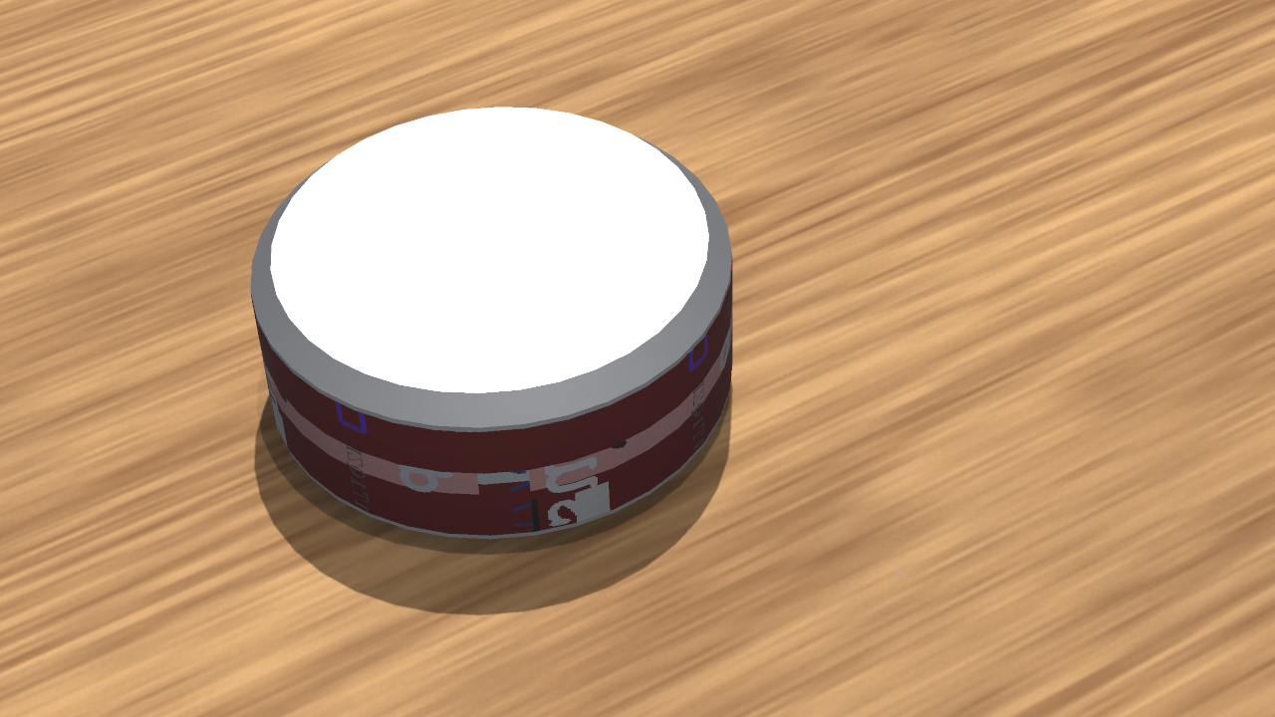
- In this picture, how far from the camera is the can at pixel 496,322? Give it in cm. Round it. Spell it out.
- forty-one centimetres
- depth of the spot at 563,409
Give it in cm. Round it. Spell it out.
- forty centimetres
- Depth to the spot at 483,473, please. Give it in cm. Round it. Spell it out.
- forty centimetres
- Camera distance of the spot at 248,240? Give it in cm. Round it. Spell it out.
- forty-eight centimetres
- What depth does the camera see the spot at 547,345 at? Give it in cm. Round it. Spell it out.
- forty centimetres
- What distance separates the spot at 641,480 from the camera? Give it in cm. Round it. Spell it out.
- forty-two centimetres
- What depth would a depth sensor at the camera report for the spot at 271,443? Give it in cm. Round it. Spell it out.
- forty-four centimetres
